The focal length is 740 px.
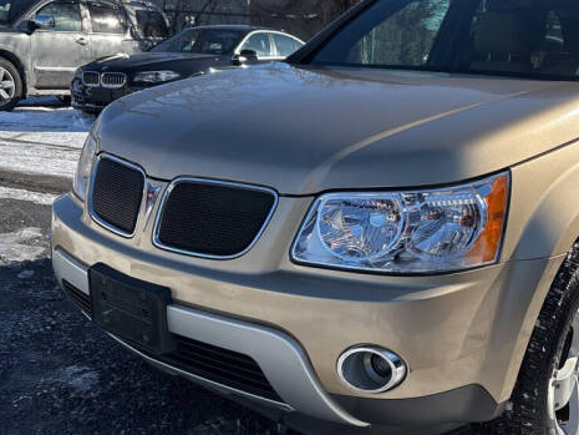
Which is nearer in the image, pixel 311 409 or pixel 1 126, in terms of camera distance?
pixel 311 409

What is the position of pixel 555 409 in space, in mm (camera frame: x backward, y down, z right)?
(-2325, 619, 858)

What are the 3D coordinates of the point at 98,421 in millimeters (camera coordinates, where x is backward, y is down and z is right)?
(-2753, 739, -686)

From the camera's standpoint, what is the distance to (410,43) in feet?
11.2

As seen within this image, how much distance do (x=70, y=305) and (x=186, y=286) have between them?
1.88m

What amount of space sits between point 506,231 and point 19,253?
346 centimetres

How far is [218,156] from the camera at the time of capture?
2.17 meters

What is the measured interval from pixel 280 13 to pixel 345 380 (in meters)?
23.9

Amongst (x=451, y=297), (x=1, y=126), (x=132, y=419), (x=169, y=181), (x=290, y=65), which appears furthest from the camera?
(x=1, y=126)

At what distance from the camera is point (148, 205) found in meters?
2.32

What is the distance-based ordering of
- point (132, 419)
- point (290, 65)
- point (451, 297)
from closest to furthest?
point (451, 297) → point (132, 419) → point (290, 65)

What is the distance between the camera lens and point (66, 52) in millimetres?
11760

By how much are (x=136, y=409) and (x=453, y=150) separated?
5.30 feet

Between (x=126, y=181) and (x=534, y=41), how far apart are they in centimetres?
176

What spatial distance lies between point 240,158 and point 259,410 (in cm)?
74

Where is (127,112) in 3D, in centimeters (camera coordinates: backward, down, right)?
(-274, -38, -59)

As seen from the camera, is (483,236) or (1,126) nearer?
(483,236)

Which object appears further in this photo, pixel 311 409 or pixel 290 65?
pixel 290 65

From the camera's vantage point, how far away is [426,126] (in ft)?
6.96

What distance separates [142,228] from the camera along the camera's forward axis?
2326 mm

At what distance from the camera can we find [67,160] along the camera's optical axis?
24.9 ft

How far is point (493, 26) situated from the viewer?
3178 millimetres

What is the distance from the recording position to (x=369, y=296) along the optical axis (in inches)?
74.0
